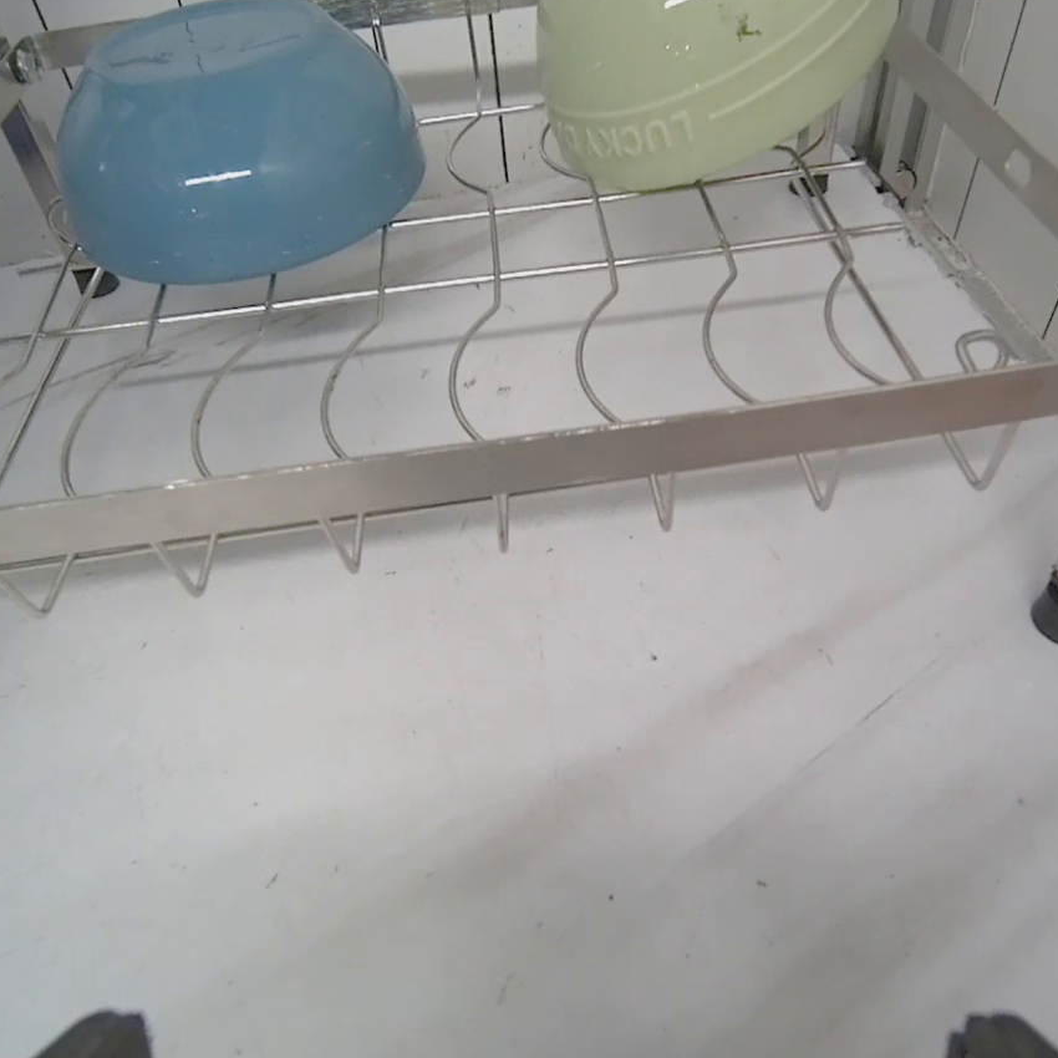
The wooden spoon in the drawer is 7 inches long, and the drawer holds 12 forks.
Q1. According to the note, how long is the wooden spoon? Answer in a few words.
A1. 7 inches

Q2. Teleop here, how wide is the blue bowl @ x=238, y=142 so I can set the jaws?
A2. 10.5cm wide.

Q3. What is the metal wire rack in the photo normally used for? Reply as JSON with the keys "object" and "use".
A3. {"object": "metal wire rack", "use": "holding washed dishes while they drain and dry"}

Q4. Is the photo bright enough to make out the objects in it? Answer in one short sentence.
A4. Yes, the lighting is bright enough to see the objects clearly.

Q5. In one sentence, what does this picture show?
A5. A blue bowl and a light green bowl rest upside down on a metal wire dish rack above a whitish surface.

